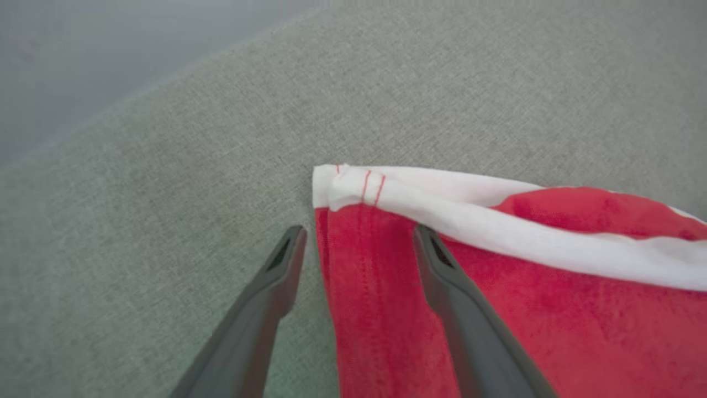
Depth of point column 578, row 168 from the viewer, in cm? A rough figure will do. Approx. 17 cm.
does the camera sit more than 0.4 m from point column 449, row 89 No.
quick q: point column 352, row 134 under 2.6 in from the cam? No.
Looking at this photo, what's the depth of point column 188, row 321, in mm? Approx. 96 mm.
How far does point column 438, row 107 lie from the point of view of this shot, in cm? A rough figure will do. Approx. 17 cm.
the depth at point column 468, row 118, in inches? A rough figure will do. Approx. 7 in.
